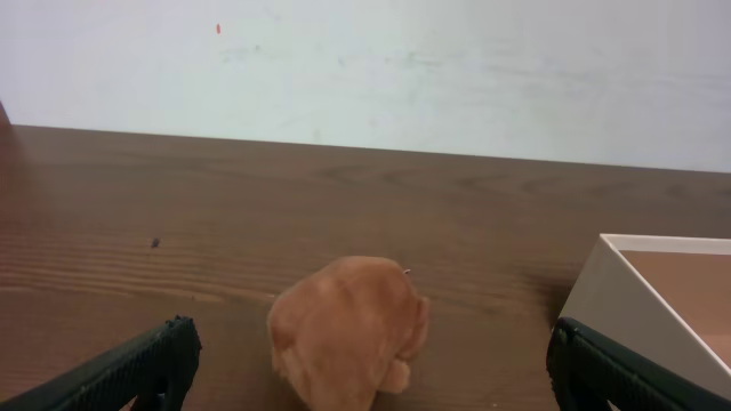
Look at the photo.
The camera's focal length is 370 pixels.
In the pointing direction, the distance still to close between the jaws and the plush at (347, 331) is 3.5 inches.
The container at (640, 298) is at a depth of 8.7 inches.
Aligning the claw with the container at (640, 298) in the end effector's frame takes 6.5 inches to the right and 3.0 inches down.
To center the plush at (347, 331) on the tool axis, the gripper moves 0.4 inches to the left and 3.4 inches down.
